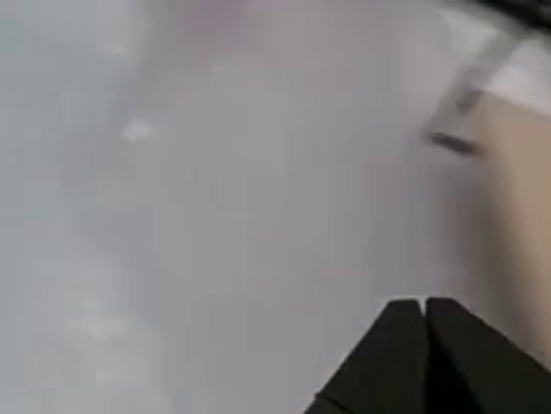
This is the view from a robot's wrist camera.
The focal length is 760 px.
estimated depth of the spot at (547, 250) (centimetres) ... 40.2
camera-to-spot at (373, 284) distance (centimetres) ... 39.6
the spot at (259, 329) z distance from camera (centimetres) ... 34.7
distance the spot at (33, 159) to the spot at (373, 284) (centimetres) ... 17.8
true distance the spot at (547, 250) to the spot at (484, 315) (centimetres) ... 5.1
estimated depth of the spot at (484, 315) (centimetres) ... 41.7
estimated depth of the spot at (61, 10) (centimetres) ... 43.2
